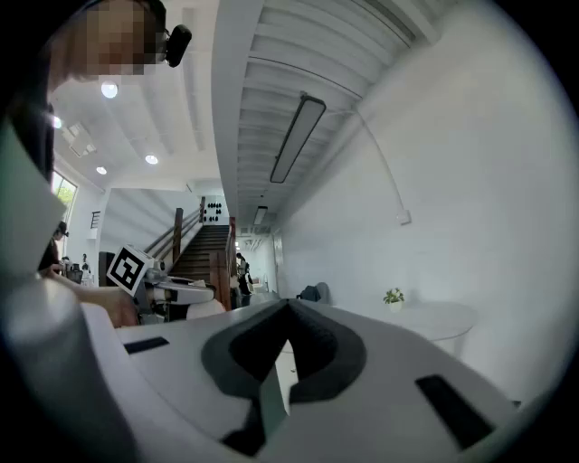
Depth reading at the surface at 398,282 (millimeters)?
Roughly 836 mm.
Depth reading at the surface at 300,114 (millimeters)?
Roughly 898 mm.
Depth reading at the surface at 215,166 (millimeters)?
Roughly 4591 mm.
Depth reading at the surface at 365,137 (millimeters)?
Roughly 1050 mm.
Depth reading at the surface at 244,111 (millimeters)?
Roughly 1101 mm.
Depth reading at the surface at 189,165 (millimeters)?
Roughly 4180 mm.
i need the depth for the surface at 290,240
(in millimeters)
Looks like 3064 mm.
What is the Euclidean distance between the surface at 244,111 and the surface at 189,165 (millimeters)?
4738 mm
